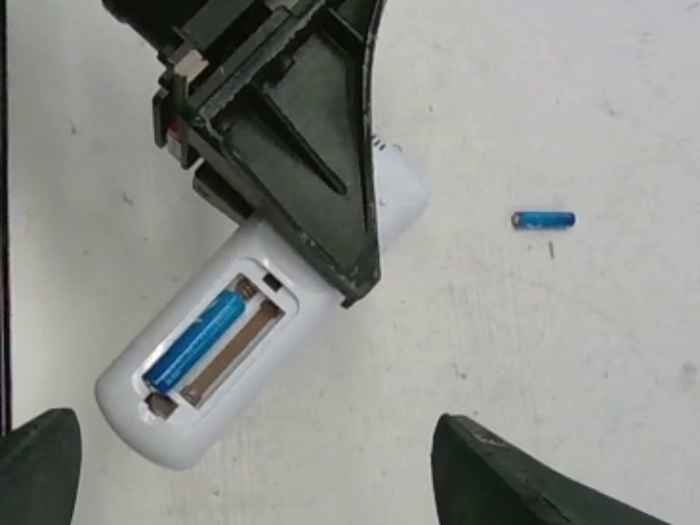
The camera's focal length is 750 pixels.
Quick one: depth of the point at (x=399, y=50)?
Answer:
Approximately 0.528 meters
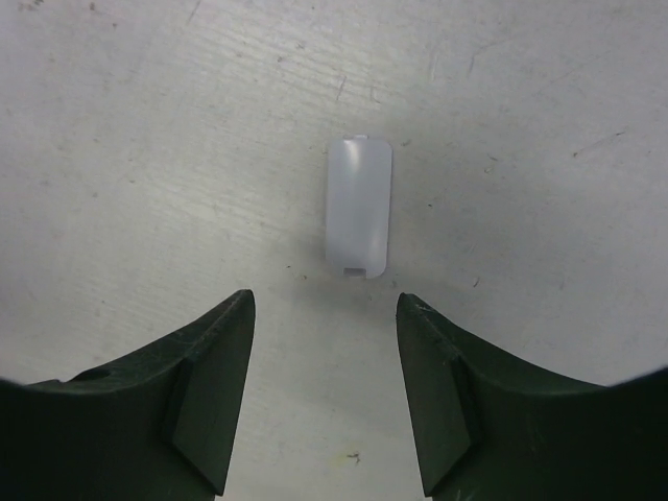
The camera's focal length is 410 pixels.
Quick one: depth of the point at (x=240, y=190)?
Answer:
Approximately 0.187 meters
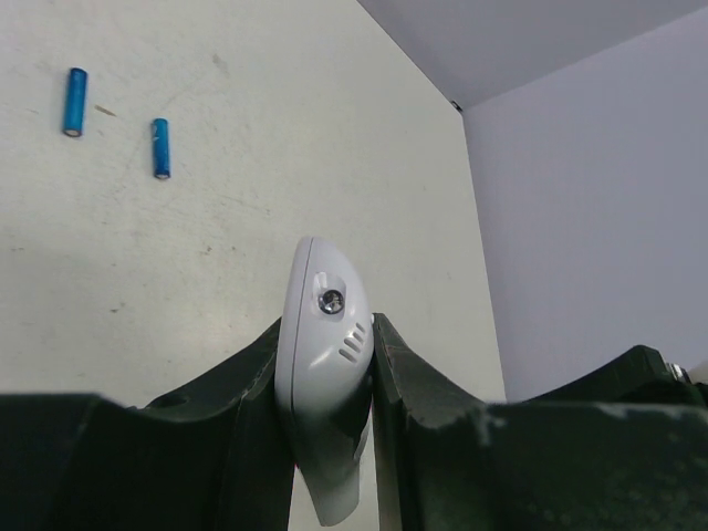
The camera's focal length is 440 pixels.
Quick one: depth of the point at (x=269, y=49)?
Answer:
Approximately 0.443 meters
